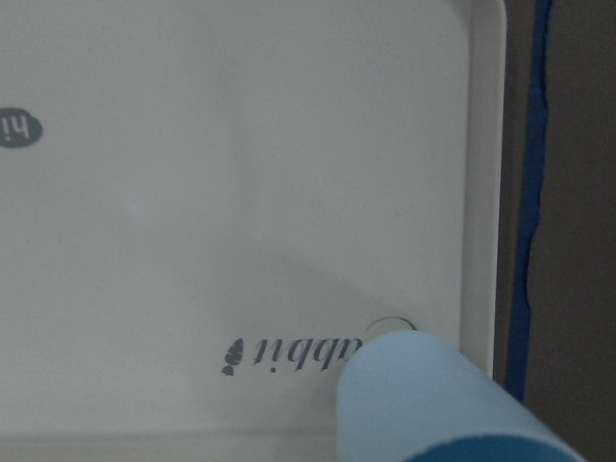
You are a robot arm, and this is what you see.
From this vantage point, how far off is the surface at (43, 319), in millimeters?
206 millimeters
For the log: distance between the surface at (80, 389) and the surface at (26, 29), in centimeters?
15.4 centimeters
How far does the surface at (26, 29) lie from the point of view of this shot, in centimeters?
19.7 centimeters
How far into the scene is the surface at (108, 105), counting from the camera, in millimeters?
201 millimeters
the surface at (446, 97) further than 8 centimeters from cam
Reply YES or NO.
YES
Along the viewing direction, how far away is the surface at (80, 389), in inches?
8.2 inches
